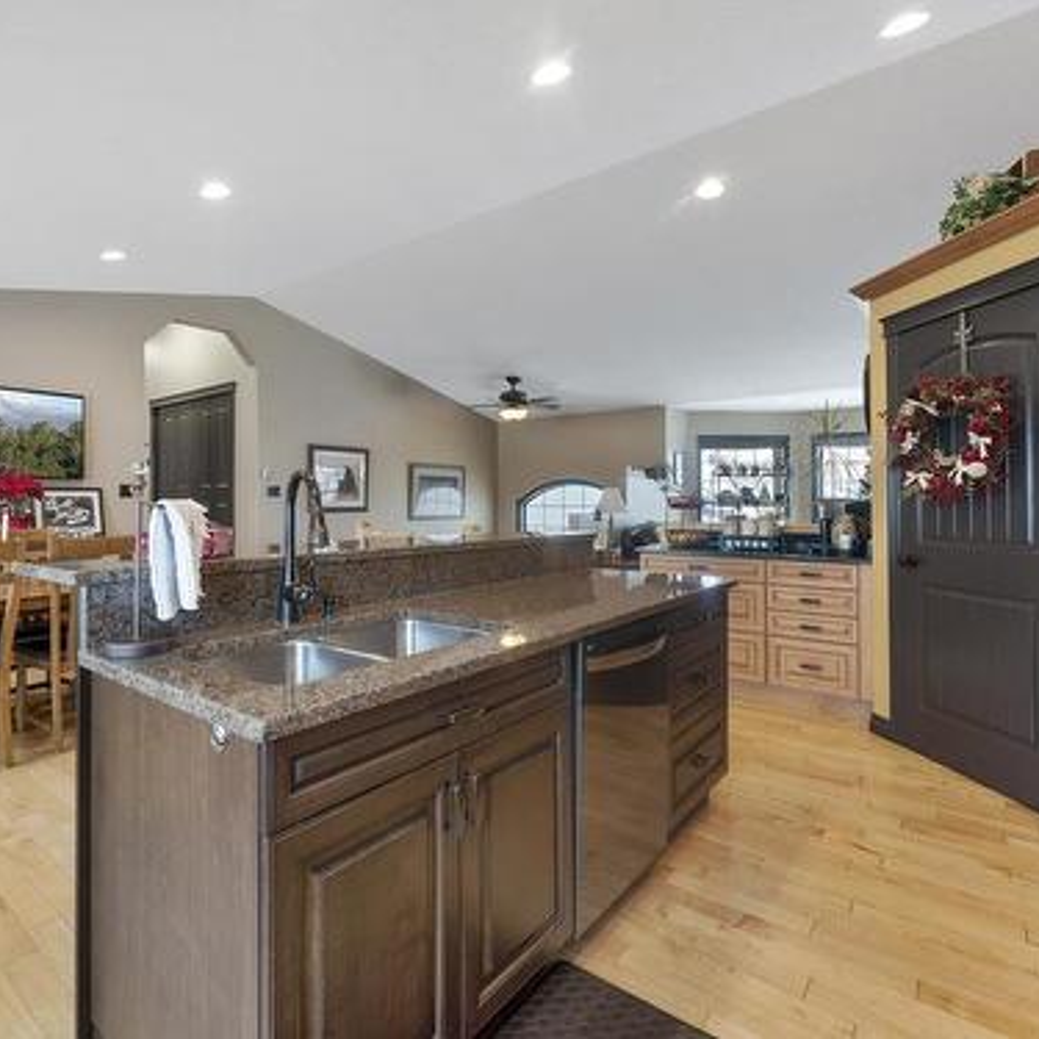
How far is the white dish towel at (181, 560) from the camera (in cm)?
151.2
